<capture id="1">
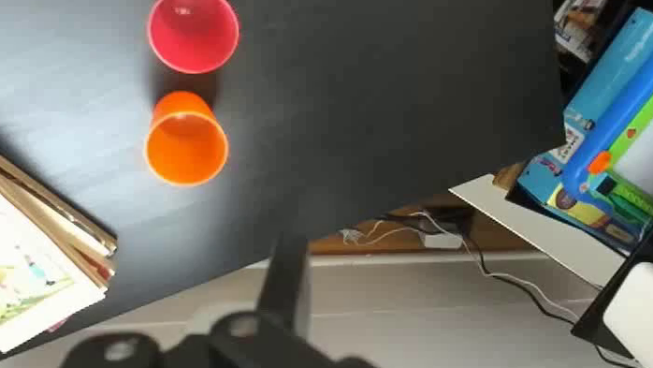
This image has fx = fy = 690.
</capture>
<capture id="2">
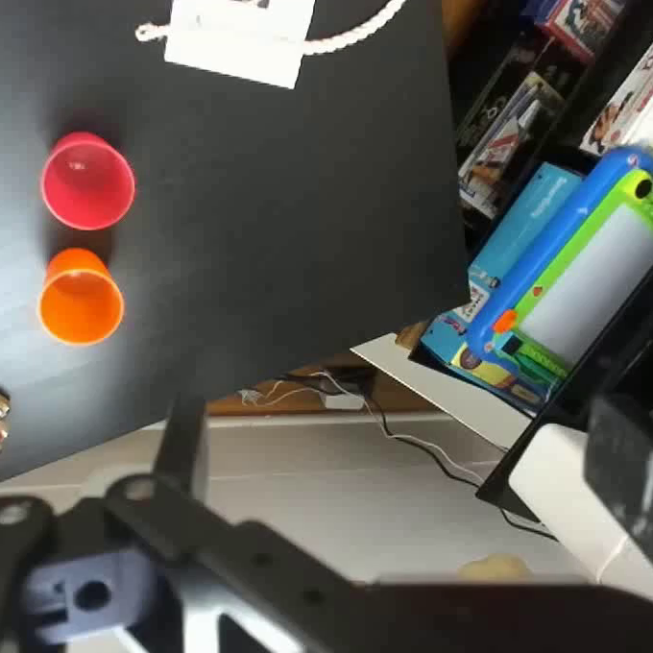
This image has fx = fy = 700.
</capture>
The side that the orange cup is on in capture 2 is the left.
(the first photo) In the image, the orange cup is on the left.
